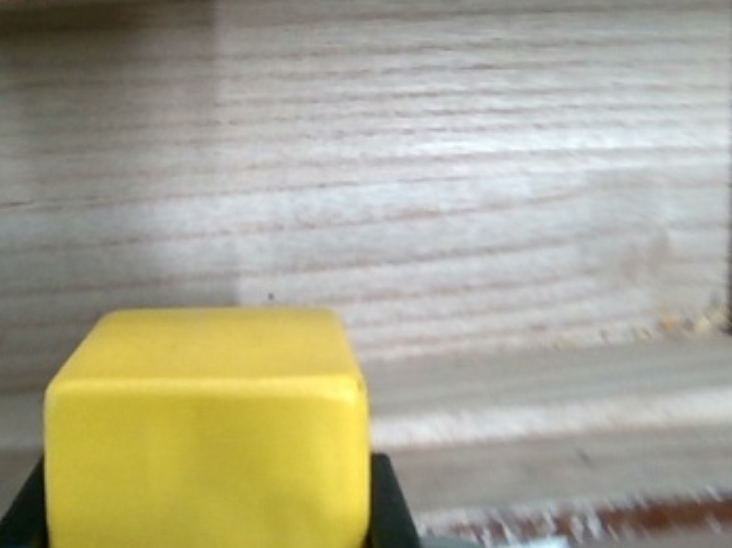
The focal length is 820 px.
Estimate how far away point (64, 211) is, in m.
0.236
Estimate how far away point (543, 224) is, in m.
0.246
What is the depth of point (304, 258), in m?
0.242
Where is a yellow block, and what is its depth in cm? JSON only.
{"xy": [209, 428], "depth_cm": 12.4}
